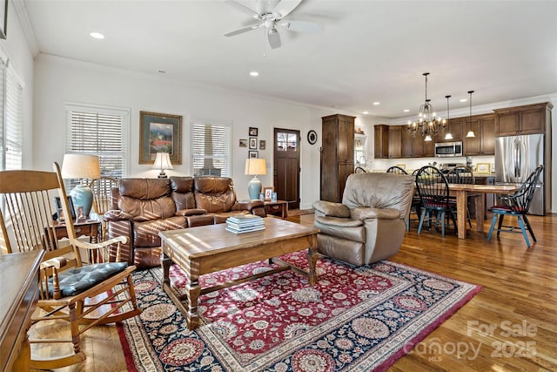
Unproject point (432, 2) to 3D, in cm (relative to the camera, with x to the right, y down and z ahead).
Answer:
(153, -182, 271)

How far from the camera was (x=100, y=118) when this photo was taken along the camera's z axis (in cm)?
446

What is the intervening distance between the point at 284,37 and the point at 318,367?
11.3ft

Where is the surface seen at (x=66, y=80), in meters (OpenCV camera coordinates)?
(-3.23, -1.60, 4.16)

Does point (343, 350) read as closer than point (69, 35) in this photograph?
Yes

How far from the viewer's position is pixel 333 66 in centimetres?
442

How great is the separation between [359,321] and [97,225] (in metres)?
2.51

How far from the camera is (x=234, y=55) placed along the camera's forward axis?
400 centimetres

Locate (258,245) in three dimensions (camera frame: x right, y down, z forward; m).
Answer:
(-0.15, 0.47, 2.16)

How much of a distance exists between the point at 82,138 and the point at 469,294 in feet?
17.8

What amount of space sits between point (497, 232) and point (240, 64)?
16.2 feet

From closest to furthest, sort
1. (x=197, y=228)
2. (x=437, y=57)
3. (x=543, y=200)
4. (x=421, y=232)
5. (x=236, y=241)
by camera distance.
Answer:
(x=236, y=241) → (x=197, y=228) → (x=437, y=57) → (x=421, y=232) → (x=543, y=200)

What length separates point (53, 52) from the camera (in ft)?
12.9

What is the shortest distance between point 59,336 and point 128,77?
164 inches

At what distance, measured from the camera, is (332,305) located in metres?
2.17

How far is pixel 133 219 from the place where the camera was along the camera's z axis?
10.7ft

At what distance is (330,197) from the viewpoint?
7371mm

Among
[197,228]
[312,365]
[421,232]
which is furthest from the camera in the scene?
[421,232]

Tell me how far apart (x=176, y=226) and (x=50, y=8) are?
2.64m

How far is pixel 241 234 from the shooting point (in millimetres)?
2381

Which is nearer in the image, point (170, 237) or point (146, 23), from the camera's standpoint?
point (170, 237)

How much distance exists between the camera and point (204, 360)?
1.56m

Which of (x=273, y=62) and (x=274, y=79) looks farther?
(x=274, y=79)
